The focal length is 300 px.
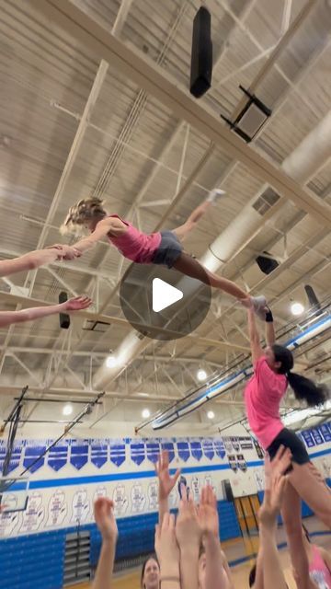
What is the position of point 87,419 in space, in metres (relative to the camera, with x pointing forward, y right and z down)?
(8.47, -2.20, 3.52)

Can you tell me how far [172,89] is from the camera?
2.18 meters

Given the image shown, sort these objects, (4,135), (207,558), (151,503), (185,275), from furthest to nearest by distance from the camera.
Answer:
(151,503) → (4,135) → (185,275) → (207,558)

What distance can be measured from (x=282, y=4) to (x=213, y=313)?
14.0 feet

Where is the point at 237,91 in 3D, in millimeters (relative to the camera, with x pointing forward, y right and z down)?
(3152, 760, -2135)

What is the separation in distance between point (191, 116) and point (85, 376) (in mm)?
7455

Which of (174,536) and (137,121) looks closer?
(174,536)

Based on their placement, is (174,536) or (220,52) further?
(220,52)

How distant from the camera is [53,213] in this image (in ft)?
12.3

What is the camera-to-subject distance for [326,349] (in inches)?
311

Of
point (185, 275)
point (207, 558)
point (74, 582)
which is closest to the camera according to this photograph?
point (207, 558)

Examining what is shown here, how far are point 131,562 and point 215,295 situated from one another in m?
6.61

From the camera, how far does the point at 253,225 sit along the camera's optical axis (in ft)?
11.7

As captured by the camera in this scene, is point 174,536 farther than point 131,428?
No

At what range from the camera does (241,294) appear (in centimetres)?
206

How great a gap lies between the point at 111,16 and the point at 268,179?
1.99 m

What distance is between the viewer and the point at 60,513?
690 centimetres

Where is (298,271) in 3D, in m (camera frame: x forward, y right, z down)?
(5.88, 2.61, -0.44)

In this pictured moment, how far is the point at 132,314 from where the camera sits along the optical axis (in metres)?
2.05

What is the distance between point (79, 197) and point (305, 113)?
2.92 m

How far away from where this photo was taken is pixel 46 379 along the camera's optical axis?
6516mm

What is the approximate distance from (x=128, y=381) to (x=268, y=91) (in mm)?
7731

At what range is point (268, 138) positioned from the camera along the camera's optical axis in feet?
12.0
